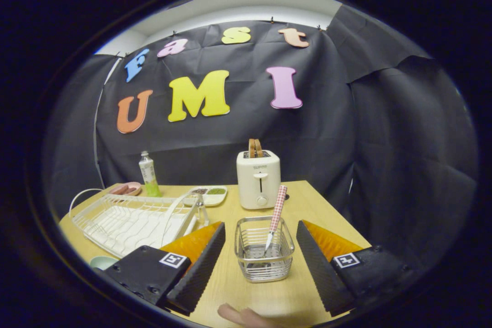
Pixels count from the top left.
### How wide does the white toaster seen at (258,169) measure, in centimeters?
approx. 11.4cm

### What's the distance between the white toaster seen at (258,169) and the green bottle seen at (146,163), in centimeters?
approx. 43.0cm

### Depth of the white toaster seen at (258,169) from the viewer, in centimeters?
approx. 37.7cm

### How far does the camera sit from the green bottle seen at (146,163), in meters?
approx. 0.424m

